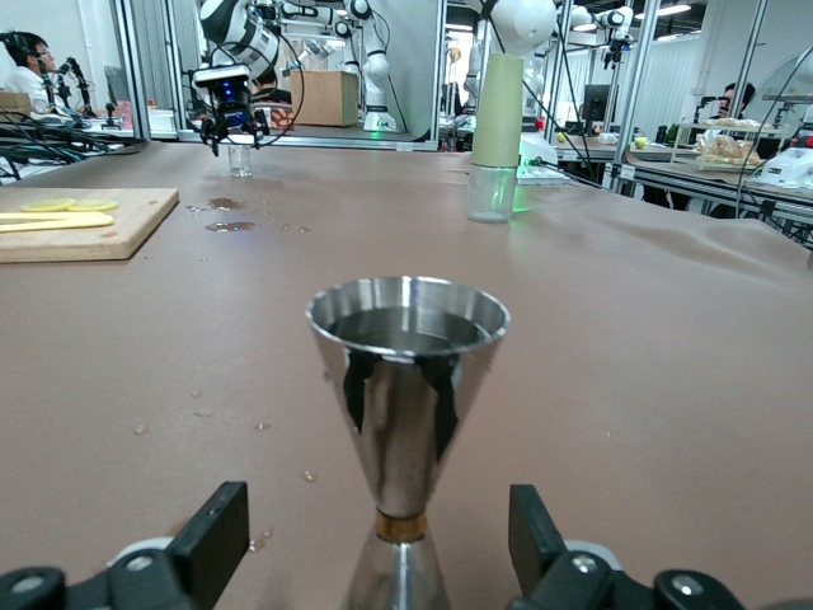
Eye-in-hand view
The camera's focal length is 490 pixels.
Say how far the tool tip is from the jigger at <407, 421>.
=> ~6.9 centimetres
